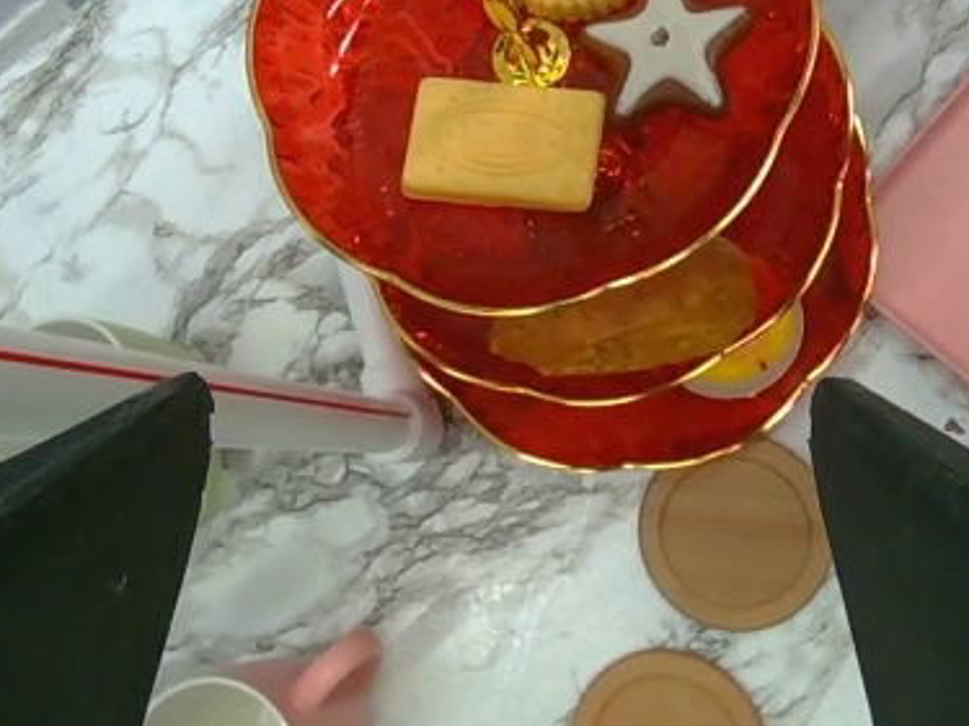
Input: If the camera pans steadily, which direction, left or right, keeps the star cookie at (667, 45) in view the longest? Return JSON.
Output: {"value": "right"}
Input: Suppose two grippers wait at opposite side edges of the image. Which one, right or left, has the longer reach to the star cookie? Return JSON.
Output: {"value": "left"}
